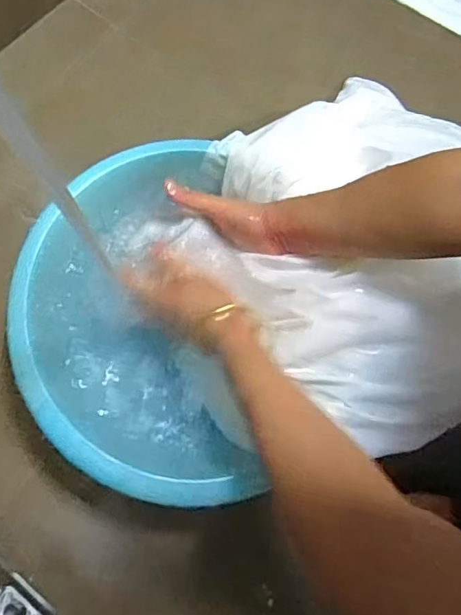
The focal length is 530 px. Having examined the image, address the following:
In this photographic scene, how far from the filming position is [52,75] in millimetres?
679

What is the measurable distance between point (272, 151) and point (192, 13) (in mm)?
371

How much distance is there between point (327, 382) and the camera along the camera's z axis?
519 mm

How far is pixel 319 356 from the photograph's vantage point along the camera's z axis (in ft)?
1.695

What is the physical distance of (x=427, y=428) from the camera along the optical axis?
558 millimetres

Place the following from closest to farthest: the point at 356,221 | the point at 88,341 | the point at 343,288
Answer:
the point at 356,221 < the point at 343,288 < the point at 88,341

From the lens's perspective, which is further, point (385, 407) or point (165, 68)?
point (165, 68)

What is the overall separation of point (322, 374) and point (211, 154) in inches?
9.87

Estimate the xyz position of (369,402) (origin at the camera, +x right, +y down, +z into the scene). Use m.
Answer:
(0.125, 0.078, 0.519)

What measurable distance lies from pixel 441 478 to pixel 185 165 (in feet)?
1.425

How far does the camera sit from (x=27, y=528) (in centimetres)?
58.6

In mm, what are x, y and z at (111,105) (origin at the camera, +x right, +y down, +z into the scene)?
(-173, -294, 717)

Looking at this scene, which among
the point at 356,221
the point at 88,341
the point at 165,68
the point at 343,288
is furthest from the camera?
the point at 165,68

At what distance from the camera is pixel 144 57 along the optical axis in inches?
28.85

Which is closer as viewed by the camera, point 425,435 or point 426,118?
point 425,435

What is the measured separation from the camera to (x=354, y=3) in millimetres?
802

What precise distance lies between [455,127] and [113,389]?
52.2 cm

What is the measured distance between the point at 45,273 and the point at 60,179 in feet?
0.572

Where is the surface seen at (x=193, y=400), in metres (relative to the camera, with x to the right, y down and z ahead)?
(-0.040, 0.088, 0.582)

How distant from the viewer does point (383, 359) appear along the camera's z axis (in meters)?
0.516

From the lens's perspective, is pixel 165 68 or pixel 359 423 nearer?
pixel 359 423

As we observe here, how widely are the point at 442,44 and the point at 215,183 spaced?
51.2 cm

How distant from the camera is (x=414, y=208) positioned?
420 millimetres
